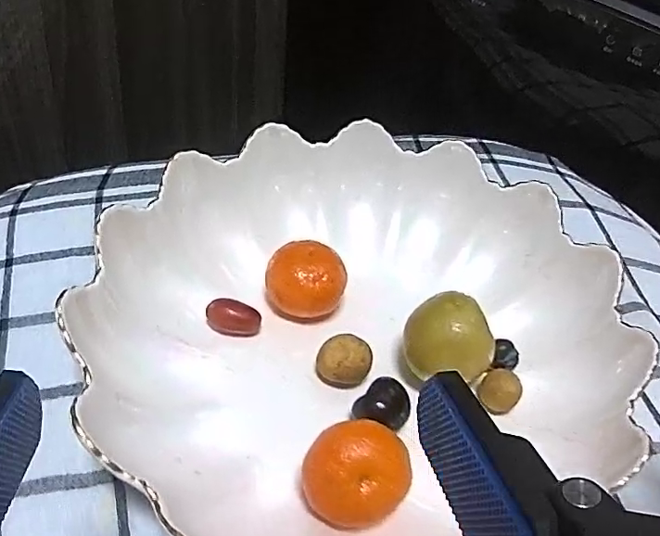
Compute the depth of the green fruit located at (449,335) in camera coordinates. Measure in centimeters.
27.2 centimeters.

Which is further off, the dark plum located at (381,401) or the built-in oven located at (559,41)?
The built-in oven.

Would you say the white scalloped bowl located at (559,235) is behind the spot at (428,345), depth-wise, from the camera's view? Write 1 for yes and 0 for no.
1

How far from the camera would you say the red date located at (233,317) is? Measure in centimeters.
30.0 centimeters.

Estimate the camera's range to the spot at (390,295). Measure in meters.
0.345 meters.

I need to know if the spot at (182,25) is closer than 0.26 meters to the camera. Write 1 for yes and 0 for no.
0

